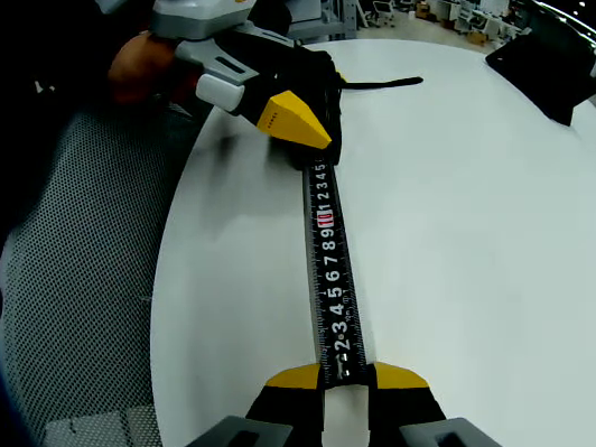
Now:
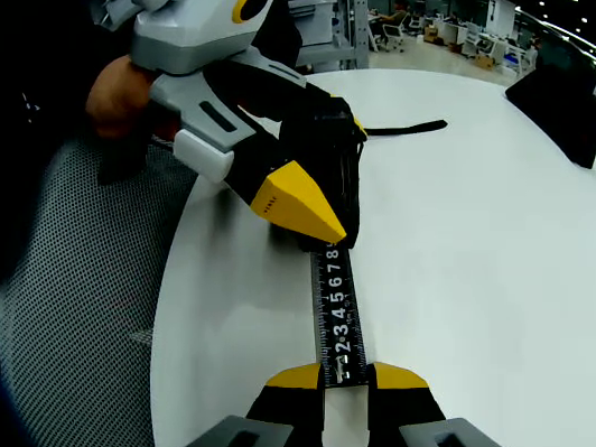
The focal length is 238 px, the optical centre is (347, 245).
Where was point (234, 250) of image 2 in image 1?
[234, 181]
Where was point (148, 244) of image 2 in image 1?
[154, 191]
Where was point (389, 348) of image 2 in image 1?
[369, 247]
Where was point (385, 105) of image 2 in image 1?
[368, 68]
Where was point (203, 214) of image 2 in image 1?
[206, 159]
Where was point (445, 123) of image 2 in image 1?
[421, 79]
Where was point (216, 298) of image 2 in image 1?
[218, 220]
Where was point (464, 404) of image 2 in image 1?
[445, 304]
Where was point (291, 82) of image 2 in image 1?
[281, 44]
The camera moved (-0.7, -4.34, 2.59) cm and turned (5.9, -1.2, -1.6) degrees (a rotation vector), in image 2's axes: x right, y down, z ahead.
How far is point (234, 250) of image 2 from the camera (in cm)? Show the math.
In image 1: (234, 181)
Lens distortion: too large to triangulate
Depth ≈ 16.7 cm
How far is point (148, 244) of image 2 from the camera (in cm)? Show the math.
In image 1: (154, 191)
Lens distortion: too large to triangulate
Depth ≈ 17.4 cm
